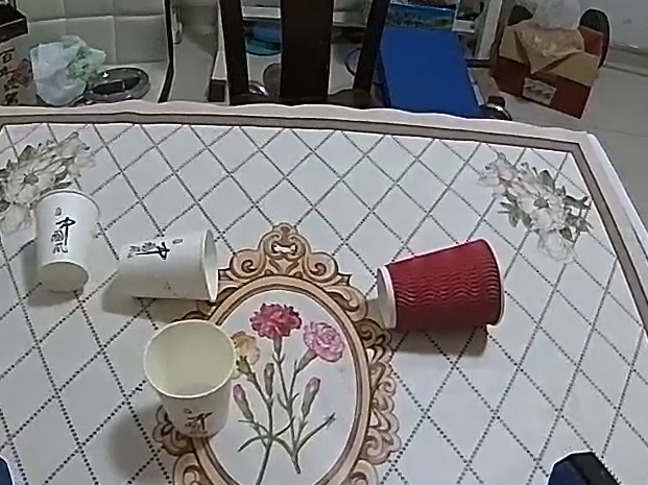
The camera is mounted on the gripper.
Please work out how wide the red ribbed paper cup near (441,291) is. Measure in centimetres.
About 7.4 centimetres across.
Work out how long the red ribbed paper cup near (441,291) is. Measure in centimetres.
12.3 centimetres or so.
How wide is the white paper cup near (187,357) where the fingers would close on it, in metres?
Probably around 0.071 metres.
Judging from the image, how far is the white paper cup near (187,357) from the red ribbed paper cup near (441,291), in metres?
Straight line: 0.243 metres.
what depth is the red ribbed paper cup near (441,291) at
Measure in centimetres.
It's roughly 58.9 centimetres from the lens.
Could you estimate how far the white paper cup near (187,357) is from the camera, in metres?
I'd estimate 0.520 metres.
